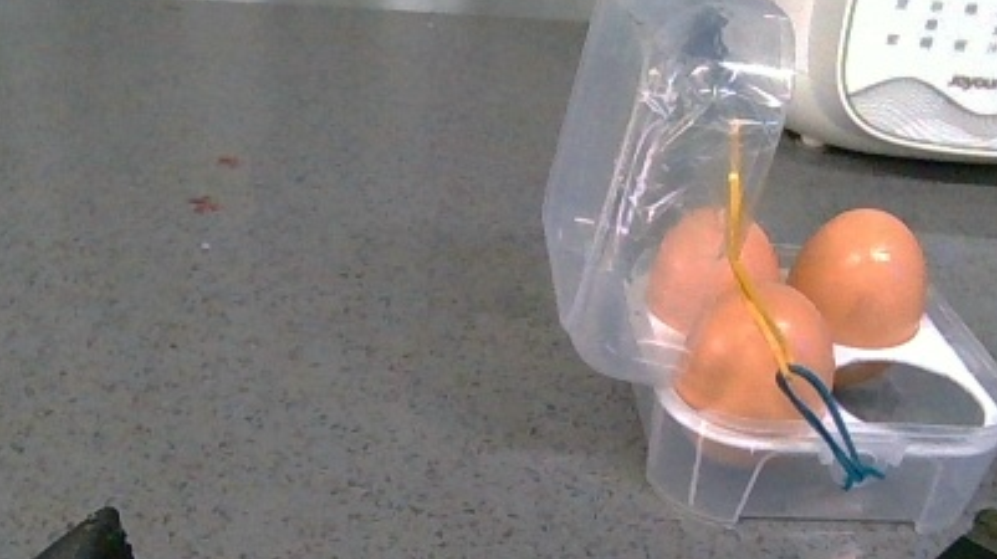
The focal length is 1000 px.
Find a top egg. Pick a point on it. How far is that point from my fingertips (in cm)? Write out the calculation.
Where the fingertips would meet: at (533, 547), depth ≈ 10.2 cm
Top egg: at (859, 267), depth ≈ 29.6 cm
Forward = object depth - fingertip depth = 29.6 - 10.2 = 19.4 cm
Right of the fingertips ≈ 11.5 cm
Down from the fingertips ≈ -4.3 cm
Total distance = sqrt(forward^2 + right^2 + down^2) = sqrt(19.4^2 + 11.5^2 + (-4.3)^2) = 23.0 cm
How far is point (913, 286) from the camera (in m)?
0.296
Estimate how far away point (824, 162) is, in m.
0.519
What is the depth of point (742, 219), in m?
0.252
